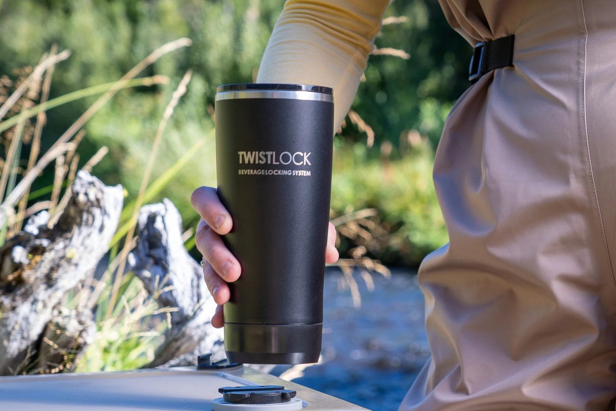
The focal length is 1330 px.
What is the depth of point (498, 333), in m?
1.07
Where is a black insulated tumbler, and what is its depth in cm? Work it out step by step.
Pixel: (276, 216)
Endpoints: (274, 86), (276, 362)
Apparent span = √((276 − 274)² + (362 − 86)²) = 276 px
True span ≈ 20.9 cm
Distance = focal length × true span / apparent span = 1330 × 20.9 / 276 = 100.7 cm
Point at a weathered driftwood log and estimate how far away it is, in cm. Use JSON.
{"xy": [35, 285], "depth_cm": 134.9}
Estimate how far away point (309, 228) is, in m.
1.01
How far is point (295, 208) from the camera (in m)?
1.00
